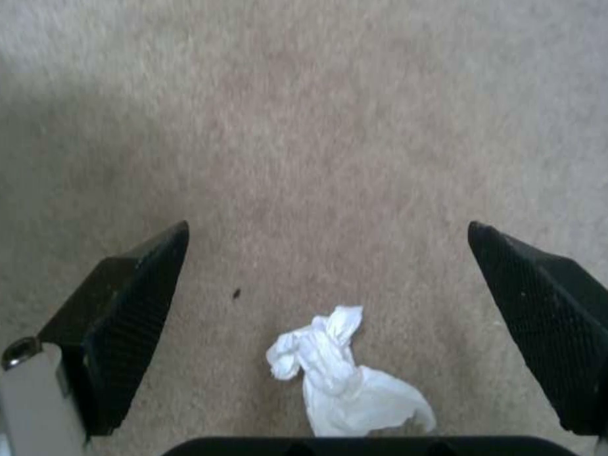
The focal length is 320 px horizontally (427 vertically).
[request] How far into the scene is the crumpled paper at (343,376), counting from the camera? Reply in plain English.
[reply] Somewhere near 17.6 cm.
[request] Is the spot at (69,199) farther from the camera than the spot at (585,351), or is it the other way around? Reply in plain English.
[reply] the spot at (69,199)
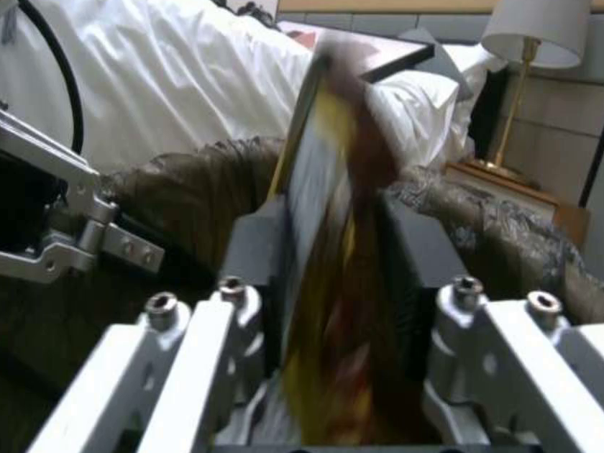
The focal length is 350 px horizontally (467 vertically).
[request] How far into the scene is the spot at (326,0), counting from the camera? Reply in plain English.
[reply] Somewhere near 235.4 cm.
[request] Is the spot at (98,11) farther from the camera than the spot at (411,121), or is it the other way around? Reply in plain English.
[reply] the spot at (411,121)
